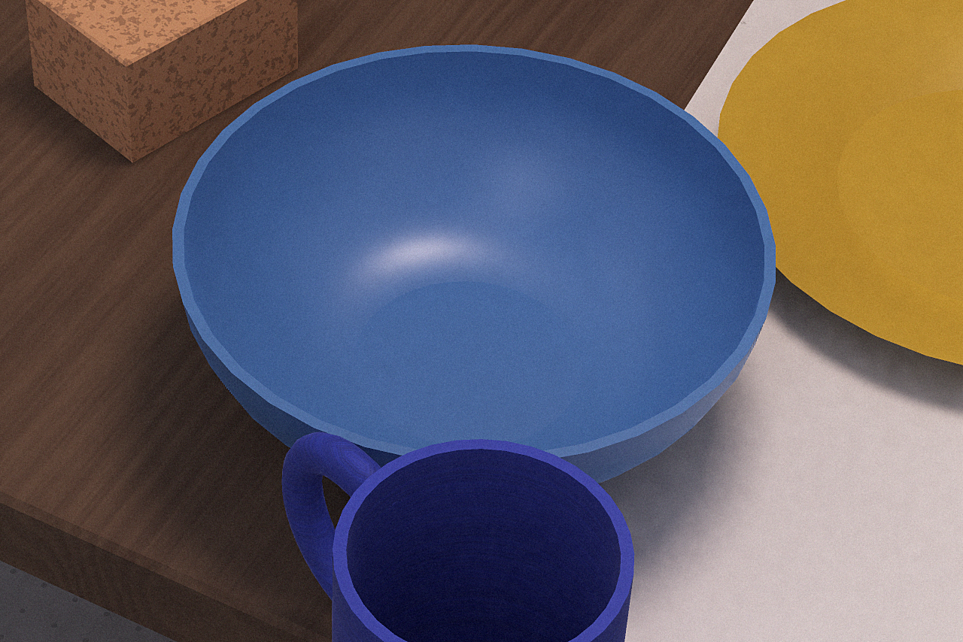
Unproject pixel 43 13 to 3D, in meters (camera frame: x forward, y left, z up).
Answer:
(0.768, 0.129, 0.091)

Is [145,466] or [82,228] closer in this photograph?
[145,466]

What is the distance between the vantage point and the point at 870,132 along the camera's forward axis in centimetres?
79.1

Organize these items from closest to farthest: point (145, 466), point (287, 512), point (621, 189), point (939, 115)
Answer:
point (287, 512) → point (145, 466) → point (621, 189) → point (939, 115)

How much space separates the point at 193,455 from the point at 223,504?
1.9 cm

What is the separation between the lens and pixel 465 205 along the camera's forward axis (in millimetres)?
749

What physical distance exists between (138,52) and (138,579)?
0.536 ft

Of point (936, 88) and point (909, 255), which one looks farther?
point (936, 88)

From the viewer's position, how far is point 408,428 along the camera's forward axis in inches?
27.49

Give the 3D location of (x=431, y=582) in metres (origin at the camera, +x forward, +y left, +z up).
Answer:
(0.627, 0.012, -0.063)

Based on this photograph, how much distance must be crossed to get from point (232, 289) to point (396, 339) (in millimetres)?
49

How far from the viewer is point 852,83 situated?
79.9 cm

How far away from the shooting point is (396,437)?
69.6 cm

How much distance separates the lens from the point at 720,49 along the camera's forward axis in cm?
82.3

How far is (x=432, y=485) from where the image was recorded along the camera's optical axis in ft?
1.971

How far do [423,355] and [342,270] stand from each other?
3.7cm

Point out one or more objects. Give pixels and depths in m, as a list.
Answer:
- mug (461, 543): 0.619 m

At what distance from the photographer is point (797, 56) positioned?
0.799 meters
